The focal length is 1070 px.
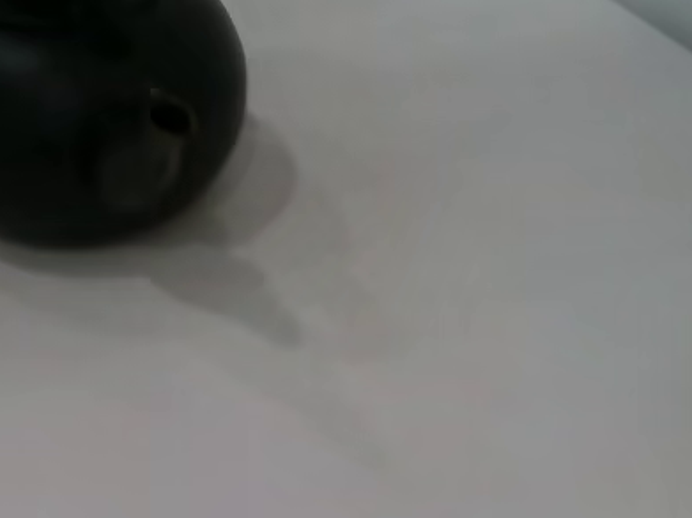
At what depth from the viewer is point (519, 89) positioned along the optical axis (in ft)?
1.61

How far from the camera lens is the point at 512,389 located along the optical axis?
0.35 meters

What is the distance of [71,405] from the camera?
0.33m

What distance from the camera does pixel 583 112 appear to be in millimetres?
477

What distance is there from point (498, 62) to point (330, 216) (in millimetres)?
142

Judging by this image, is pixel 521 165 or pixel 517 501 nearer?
pixel 517 501

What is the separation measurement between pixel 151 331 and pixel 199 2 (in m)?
0.12

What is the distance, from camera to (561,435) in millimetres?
333

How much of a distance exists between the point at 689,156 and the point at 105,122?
245mm

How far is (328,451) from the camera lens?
32.4 cm

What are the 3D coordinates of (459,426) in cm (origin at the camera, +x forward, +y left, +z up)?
(33.4, -3.5, -5.2)

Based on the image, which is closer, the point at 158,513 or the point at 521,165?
the point at 158,513

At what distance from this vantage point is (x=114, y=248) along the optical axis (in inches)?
15.55

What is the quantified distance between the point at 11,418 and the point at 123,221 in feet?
0.27

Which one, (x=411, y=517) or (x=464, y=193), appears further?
(x=464, y=193)

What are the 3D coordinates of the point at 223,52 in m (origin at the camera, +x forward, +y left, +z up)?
(0.383, 0.044, 0.074)

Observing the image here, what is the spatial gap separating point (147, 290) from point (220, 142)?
59 millimetres

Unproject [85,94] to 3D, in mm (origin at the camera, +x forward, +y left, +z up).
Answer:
(338, 83, 52)

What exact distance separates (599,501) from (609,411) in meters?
0.04

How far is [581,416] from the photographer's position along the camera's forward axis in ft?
1.11

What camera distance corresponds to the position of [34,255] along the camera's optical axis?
1.281 feet
